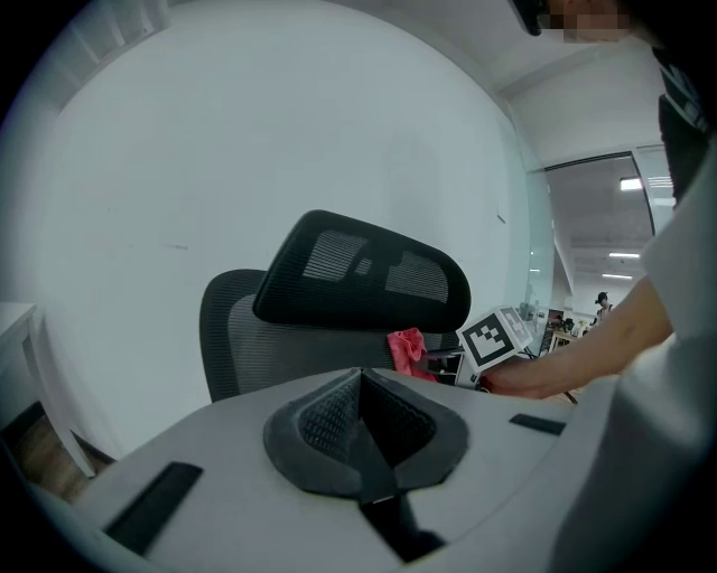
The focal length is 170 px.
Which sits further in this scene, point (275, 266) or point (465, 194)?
point (465, 194)

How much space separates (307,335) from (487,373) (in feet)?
0.866

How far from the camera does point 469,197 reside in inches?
20.93

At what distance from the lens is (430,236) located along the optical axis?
0.462m

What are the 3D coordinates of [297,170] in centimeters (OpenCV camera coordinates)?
(-13.7, -25.2, 31.6)

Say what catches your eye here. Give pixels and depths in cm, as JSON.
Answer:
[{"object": "backrest", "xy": [269, 351], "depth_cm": 23.2}]

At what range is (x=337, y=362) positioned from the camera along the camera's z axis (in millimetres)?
272

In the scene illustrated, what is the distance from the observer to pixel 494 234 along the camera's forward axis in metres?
0.609

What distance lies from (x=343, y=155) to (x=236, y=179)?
249mm

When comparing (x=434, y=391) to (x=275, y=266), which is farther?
(x=275, y=266)

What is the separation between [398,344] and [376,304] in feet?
0.314

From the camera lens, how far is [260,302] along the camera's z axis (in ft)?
0.561

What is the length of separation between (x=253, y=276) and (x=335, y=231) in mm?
147

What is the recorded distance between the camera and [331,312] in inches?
9.37

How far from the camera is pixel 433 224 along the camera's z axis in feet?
1.520

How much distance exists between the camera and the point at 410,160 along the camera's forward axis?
1.384 ft

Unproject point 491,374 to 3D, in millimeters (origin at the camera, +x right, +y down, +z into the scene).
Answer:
(172, 117, 173)

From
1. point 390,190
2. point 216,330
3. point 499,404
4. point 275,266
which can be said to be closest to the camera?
point 499,404
